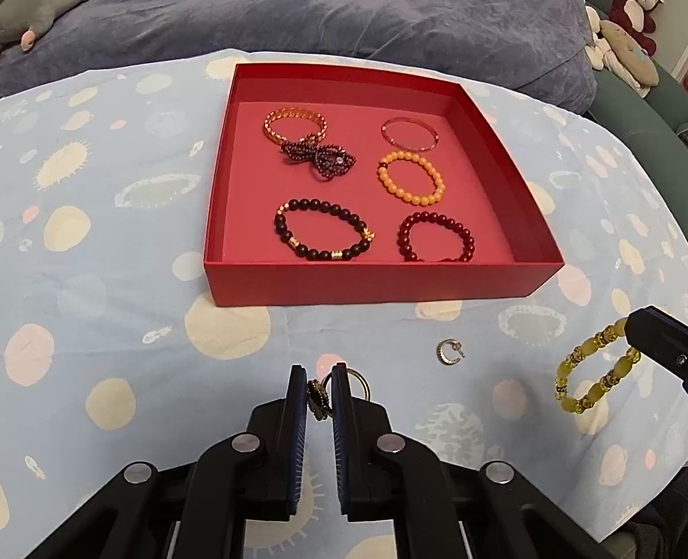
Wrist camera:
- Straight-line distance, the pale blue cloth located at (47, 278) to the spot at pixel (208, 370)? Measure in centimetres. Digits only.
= 15.0
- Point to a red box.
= (375, 283)
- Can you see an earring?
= Yep.
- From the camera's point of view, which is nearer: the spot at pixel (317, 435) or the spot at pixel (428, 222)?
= spot at pixel (317, 435)
